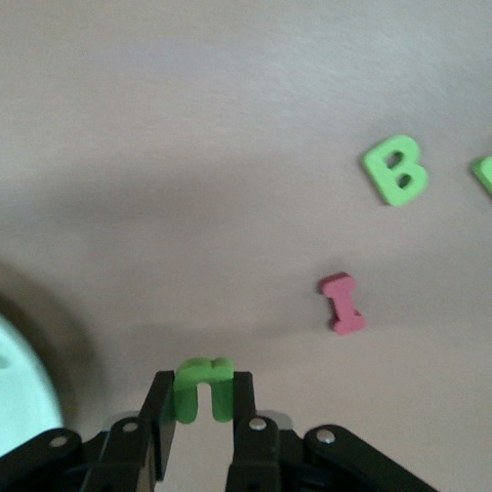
If one arm comes in from the left edge of the photo and another from the right, which arm is farther from the small green letter at column 395, row 169, left or right? left
To keep the small green letter at column 395, row 169 in the shot while discarding one half, right or left, which half goes? left
